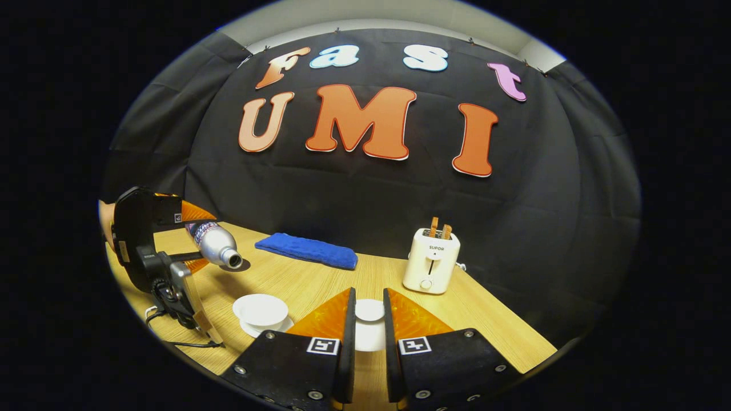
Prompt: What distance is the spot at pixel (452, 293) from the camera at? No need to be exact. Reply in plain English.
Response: The spot at pixel (452, 293) has a depth from the camera of 16 inches.

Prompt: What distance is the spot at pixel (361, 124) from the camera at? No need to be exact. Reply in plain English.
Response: The spot at pixel (361, 124) has a depth from the camera of 22 inches.

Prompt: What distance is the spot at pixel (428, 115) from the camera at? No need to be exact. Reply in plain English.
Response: The spot at pixel (428, 115) has a depth from the camera of 20 inches.

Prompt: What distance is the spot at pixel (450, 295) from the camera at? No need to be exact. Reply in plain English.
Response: The spot at pixel (450, 295) has a depth from the camera of 16 inches.

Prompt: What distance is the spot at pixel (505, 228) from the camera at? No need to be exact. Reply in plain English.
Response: The spot at pixel (505, 228) has a depth from the camera of 21 inches.

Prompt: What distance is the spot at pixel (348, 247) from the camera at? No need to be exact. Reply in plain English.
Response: The spot at pixel (348, 247) has a depth from the camera of 27 inches.

